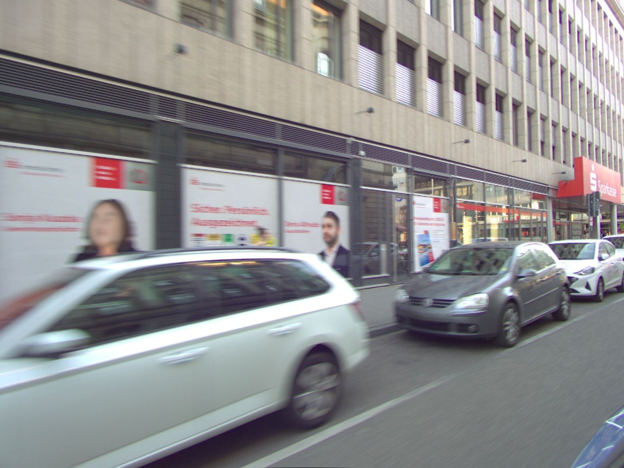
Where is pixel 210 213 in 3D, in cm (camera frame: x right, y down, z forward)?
(-203, -39, 770)

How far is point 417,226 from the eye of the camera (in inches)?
487

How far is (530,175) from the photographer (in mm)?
18338

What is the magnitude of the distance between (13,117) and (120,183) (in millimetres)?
2363

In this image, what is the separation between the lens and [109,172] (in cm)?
650

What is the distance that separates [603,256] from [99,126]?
11.9 m

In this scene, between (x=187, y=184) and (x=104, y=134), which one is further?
(x=104, y=134)

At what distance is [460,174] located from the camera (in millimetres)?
14160

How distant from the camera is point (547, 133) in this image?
20608 millimetres

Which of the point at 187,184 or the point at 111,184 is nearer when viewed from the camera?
the point at 111,184

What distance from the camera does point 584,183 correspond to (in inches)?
803

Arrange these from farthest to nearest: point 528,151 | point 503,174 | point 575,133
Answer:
point 575,133, point 528,151, point 503,174

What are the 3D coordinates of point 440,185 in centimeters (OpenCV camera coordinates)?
(461, -170, 1400)

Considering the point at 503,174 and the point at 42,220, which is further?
the point at 503,174

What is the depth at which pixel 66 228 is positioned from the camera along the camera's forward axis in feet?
19.8

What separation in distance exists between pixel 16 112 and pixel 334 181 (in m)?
6.63

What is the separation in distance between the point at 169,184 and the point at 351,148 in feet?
16.8

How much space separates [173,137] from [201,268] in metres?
5.17

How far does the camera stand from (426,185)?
1476 centimetres

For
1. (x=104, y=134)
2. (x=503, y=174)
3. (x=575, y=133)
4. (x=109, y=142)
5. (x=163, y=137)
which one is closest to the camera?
(x=163, y=137)

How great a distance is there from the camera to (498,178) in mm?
16280

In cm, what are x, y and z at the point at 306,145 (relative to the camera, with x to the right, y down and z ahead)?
(-13, -202, 915)

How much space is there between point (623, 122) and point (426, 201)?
2986cm
